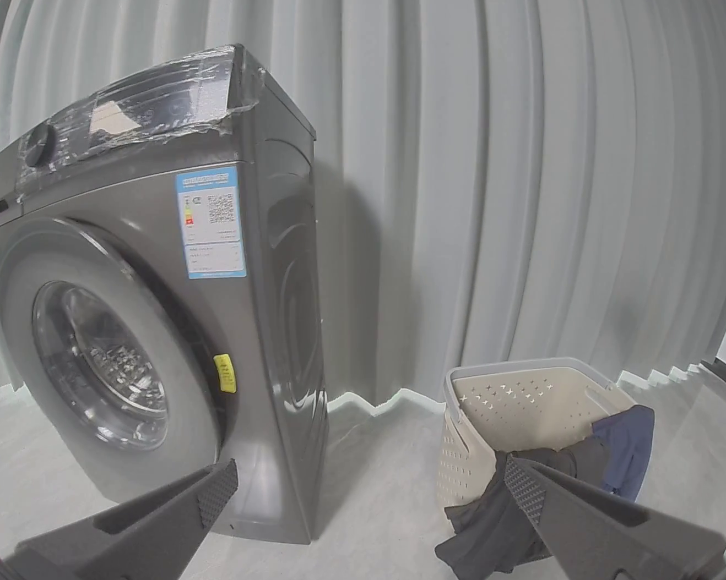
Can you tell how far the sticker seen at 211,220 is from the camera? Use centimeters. Around 26.1 cm
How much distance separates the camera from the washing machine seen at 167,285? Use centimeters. Around 28.2 cm
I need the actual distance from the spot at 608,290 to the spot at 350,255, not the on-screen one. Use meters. Around 0.903 m
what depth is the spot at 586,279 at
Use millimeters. Around 860 mm
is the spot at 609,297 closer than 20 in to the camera No
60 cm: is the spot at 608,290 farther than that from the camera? Yes
